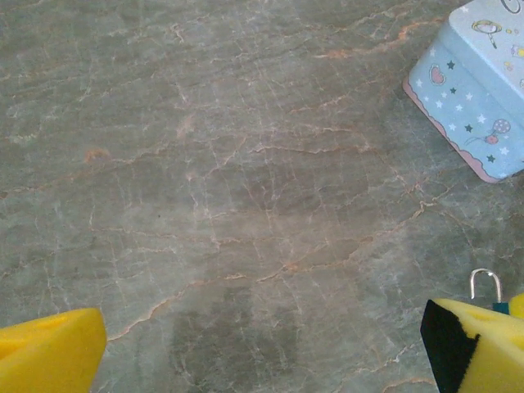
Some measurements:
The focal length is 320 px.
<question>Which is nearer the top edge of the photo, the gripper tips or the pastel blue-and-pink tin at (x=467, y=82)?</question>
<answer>The pastel blue-and-pink tin at (x=467, y=82).</answer>
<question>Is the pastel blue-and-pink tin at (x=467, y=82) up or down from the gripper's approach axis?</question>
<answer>Up.</answer>
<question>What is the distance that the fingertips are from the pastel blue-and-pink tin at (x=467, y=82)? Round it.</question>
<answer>0.25m.</answer>
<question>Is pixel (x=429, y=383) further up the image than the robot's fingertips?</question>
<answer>No.</answer>
